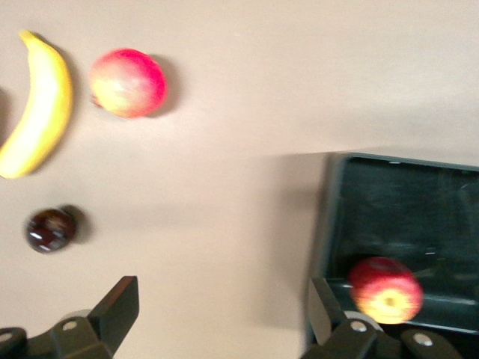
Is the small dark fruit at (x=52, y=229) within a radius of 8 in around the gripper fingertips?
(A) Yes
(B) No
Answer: (B) No
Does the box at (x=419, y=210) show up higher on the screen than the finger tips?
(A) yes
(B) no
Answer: (A) yes
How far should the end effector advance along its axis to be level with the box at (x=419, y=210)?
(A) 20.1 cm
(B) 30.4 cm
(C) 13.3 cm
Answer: (A) 20.1 cm
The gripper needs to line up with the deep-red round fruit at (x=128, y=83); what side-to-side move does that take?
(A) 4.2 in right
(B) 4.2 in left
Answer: (B) 4.2 in left
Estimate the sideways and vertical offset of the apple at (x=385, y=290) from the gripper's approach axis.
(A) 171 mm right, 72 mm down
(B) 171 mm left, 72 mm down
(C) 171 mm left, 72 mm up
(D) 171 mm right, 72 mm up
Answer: (A) 171 mm right, 72 mm down
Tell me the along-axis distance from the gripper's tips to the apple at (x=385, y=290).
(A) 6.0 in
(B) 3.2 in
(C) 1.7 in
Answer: (A) 6.0 in
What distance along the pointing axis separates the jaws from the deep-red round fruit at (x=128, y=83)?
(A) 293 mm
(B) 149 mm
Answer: (B) 149 mm
